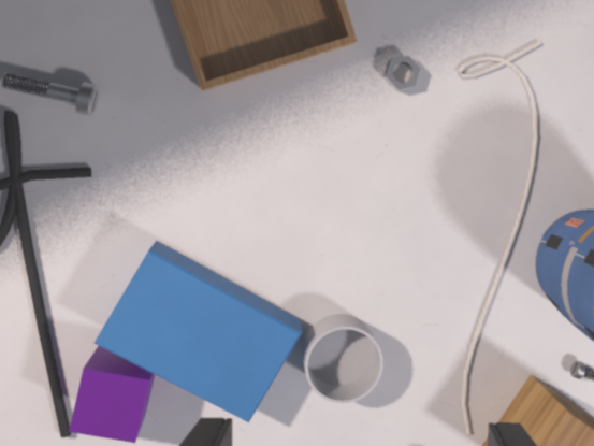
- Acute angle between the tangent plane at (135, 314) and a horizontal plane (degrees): 0
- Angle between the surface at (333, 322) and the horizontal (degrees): 89
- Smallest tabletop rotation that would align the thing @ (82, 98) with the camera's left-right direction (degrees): 13
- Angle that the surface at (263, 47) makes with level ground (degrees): 0
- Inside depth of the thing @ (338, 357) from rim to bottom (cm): 2.4
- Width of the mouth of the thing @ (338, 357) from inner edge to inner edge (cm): 4.4
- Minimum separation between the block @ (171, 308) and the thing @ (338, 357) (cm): 1.0
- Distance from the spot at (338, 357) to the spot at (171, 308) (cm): 11.3
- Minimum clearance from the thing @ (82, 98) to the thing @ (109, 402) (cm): 14.1
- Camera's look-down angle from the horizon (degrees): 80
